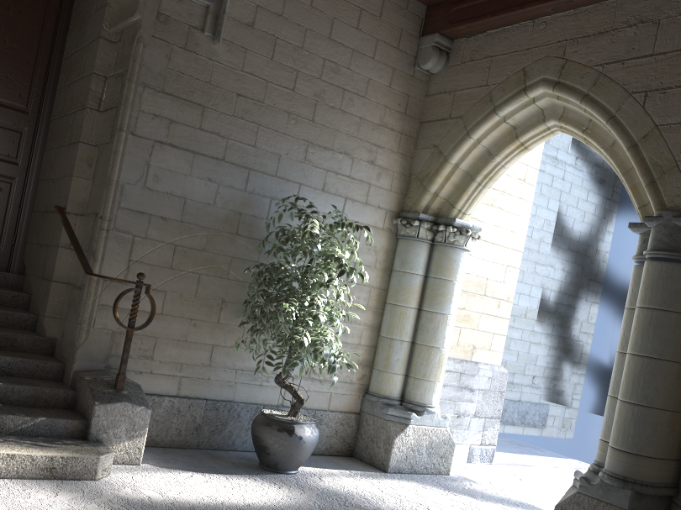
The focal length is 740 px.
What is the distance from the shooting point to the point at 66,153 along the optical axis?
4.49 m

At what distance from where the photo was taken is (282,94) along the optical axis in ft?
15.2

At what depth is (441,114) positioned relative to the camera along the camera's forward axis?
5.12 metres

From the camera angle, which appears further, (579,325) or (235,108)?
(579,325)

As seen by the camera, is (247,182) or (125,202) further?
(247,182)

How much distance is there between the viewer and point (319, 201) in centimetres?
483

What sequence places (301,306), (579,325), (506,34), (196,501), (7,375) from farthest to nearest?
1. (579,325)
2. (506,34)
3. (301,306)
4. (7,375)
5. (196,501)

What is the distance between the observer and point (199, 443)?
14.4 feet

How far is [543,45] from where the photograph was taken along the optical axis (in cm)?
451

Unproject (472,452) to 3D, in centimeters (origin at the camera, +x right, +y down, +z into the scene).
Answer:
(104, 155, 576)

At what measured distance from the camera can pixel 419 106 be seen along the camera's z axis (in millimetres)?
5270

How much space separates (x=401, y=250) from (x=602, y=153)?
4.81ft

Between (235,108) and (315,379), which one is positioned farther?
(315,379)

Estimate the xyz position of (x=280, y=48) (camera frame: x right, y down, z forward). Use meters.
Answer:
(-0.37, -1.25, 4.60)

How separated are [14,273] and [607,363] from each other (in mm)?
4392

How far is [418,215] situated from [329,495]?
2.00m

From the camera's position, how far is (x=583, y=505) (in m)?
3.62

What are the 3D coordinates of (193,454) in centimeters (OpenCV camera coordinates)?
(-85, 116, 424)

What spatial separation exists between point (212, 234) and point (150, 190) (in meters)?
0.45

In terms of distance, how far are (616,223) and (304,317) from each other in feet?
10.0

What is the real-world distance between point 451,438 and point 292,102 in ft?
8.16

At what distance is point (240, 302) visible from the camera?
179 inches

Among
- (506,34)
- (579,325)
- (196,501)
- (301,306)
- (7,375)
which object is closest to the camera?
(196,501)
